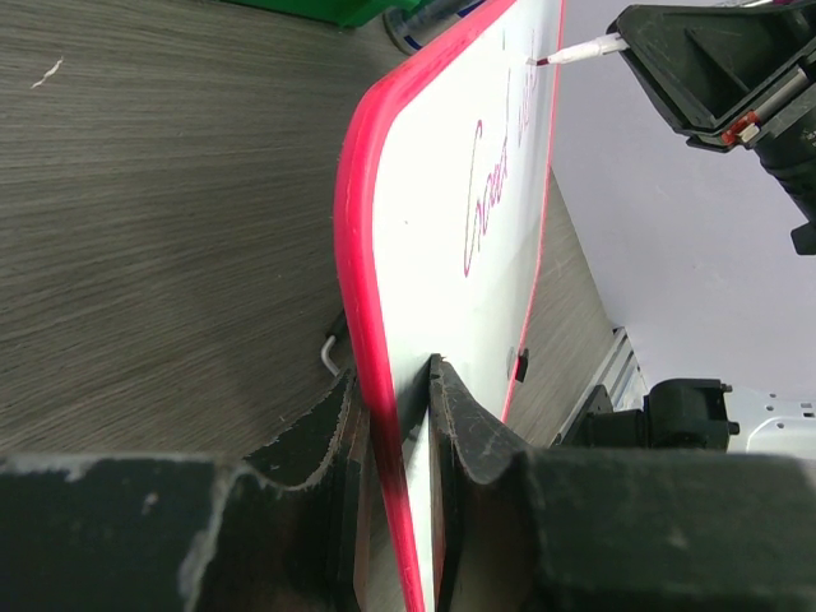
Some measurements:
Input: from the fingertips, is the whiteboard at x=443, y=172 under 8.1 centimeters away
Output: Yes.
